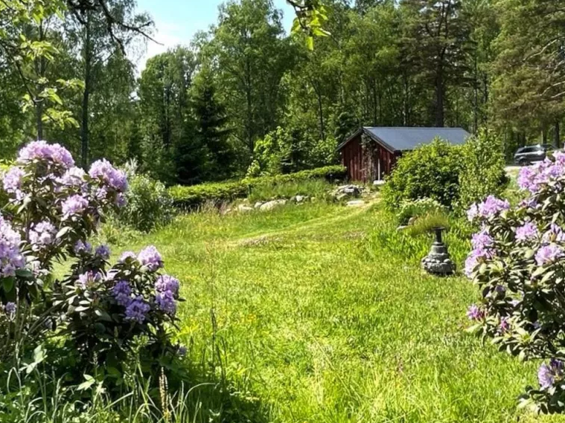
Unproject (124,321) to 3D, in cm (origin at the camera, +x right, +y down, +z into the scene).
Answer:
(-85, 58, 295)

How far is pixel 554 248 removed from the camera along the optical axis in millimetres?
2589

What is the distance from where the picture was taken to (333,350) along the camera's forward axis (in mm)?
4173

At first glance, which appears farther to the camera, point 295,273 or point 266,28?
point 266,28

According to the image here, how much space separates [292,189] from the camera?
774 inches

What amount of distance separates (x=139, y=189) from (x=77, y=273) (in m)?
11.8

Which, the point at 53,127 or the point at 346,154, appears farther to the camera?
the point at 346,154

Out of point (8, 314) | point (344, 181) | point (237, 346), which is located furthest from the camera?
point (344, 181)

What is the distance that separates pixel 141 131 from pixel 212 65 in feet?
23.3

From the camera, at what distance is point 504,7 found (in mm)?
25213

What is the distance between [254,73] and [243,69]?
2.68 ft

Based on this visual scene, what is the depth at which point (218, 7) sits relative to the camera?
37.9 m

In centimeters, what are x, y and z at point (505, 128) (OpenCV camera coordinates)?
(1082, -411, 2575)

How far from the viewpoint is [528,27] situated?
23.9 m

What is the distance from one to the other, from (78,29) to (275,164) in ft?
39.0

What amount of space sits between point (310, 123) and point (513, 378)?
114ft

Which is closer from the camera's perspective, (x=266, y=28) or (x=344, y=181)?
(x=344, y=181)

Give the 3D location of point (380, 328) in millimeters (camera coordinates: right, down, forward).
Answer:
(862, 1006, 4796)

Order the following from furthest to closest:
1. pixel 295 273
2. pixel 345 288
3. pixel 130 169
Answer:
pixel 130 169 > pixel 295 273 > pixel 345 288

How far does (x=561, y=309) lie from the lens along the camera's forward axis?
265cm

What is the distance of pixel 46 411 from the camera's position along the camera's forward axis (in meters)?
2.45

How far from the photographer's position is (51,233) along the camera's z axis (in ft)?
9.42

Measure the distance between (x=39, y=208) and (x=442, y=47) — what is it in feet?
110
